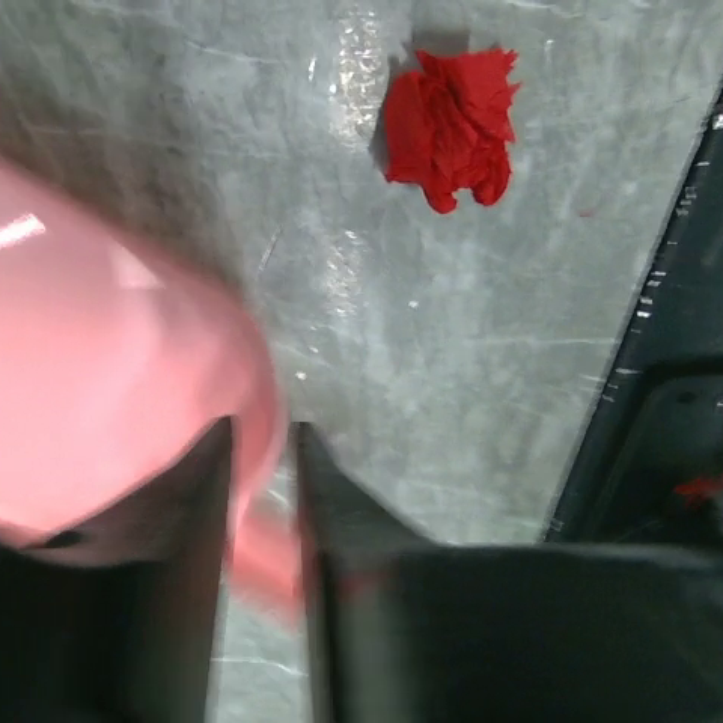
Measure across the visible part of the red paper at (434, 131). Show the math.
Real span: about 3.1 cm
Edges: (386, 133), (513, 129)
Span in pixels = sqrt((513 - 386)^2 + (133 - 129)^2) = 127 px
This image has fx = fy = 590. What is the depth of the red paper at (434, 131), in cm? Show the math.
Distance from the camera = focal length * real span / span in pixels = 590 * 3.1 / 127 = 14.4 cm
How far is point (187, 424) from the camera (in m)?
0.206
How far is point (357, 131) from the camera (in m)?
0.158
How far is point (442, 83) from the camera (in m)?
0.140
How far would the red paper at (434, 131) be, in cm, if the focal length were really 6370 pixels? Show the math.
Distance from the camera = focal length * real span / span in pixels = 6370 * 3.1 / 127 = 155.5 cm
